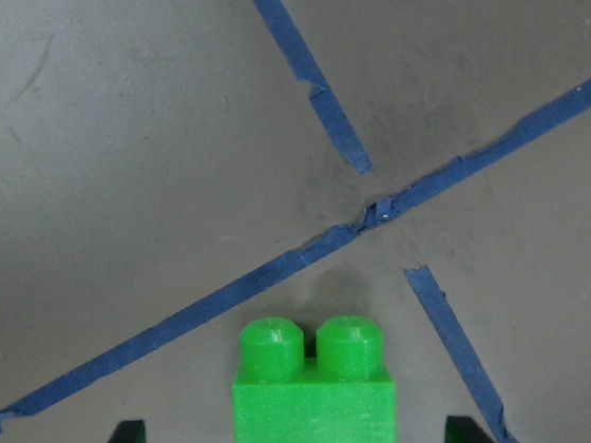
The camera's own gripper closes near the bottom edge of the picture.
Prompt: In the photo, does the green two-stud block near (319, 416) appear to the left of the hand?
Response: no

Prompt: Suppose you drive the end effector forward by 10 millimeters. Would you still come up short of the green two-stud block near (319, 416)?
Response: yes

